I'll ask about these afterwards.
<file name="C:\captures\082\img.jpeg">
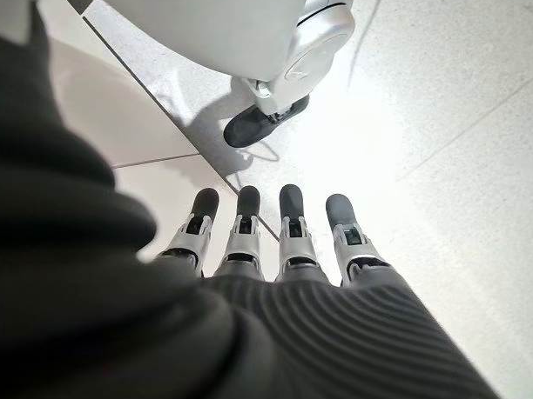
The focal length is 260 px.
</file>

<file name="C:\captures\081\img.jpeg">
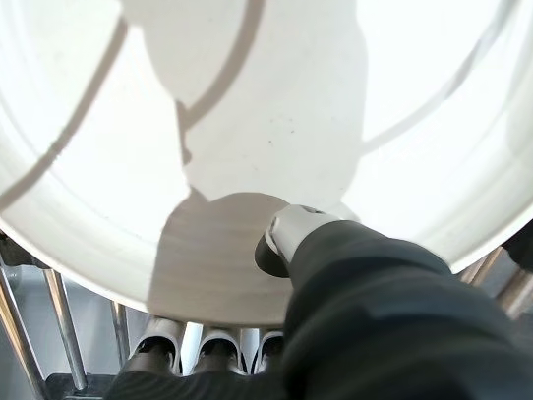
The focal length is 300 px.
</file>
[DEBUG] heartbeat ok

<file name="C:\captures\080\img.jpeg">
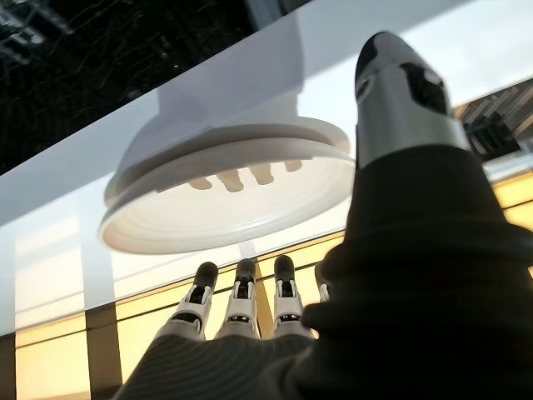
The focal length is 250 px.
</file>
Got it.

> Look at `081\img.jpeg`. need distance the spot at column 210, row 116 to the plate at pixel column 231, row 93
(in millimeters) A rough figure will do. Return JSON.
{"estimate_mm": 12}
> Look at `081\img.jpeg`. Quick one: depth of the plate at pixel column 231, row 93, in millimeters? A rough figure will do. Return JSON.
{"estimate_mm": 114}
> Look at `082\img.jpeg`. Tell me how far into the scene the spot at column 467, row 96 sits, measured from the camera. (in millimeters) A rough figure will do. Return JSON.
{"estimate_mm": 488}
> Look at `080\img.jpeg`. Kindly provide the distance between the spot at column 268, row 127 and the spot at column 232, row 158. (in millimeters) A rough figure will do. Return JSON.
{"estimate_mm": 35}
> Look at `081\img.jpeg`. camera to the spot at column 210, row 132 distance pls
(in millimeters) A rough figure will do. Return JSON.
{"estimate_mm": 116}
